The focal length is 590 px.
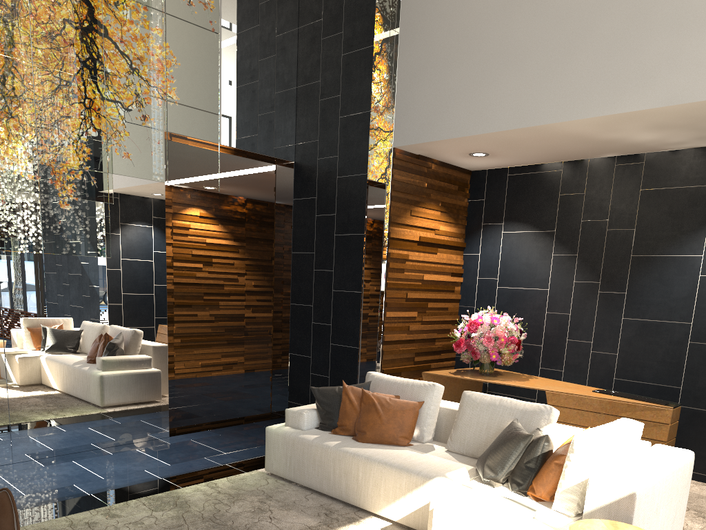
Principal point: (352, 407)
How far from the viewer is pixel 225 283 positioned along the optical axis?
942 cm

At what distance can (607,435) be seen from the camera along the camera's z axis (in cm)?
310

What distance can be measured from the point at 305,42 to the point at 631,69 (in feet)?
11.3

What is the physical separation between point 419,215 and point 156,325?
9.03 ft

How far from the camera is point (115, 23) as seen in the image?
13.0ft

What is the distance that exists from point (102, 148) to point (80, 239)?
63 cm

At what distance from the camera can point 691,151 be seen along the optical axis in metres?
4.96

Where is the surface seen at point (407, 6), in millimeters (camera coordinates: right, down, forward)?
(472, -3494, 5180)

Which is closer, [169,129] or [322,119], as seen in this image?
[169,129]

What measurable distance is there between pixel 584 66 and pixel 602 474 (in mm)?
3056

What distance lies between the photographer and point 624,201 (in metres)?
5.36

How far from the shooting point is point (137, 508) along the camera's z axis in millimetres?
4023

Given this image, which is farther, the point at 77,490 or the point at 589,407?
the point at 589,407

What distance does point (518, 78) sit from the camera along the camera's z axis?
4576mm

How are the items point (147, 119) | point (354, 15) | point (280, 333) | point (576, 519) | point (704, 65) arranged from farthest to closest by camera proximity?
point (280, 333) → point (354, 15) → point (147, 119) → point (704, 65) → point (576, 519)

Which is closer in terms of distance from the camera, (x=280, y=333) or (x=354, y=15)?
(x=354, y=15)

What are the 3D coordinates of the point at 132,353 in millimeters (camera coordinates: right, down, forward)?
(-2005, -494, 5412)

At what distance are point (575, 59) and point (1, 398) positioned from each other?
5012 mm

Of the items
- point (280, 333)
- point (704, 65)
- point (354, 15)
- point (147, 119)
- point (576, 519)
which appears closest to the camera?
point (576, 519)

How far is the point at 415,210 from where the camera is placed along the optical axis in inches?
229

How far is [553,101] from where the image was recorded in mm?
4414

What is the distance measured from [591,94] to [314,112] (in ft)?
9.55

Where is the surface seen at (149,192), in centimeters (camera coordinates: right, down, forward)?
(-180, -191, 526)
